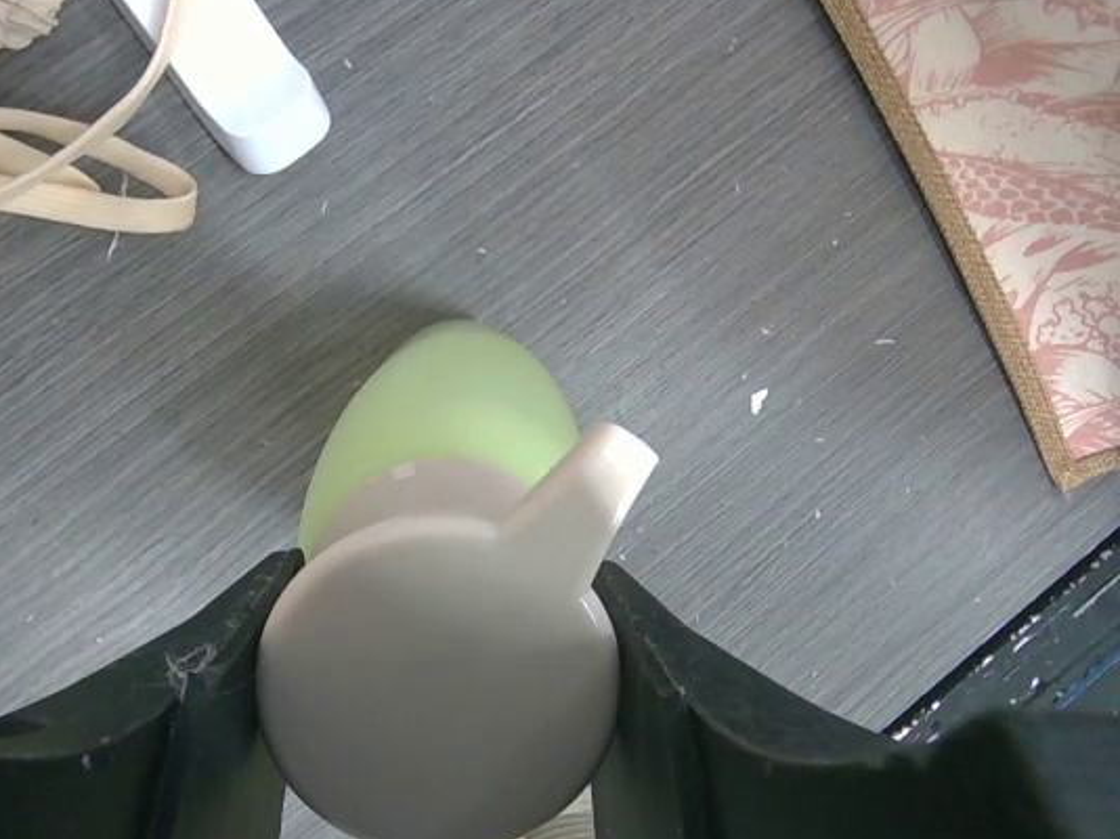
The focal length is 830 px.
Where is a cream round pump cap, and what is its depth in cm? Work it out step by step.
Position in the image: (437, 663)
Endpoints: (424, 514), (553, 815)
Apparent size = √((553 − 424)² + (815 − 514)²) = 327 px
Real size ≈ 4.4 cm
Depth = focal length × real size ÷ apparent size = 830 × 4.4 ÷ 327 = 11.2 cm
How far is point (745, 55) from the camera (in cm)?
28.9
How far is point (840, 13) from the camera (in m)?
0.289
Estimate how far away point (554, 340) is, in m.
0.293
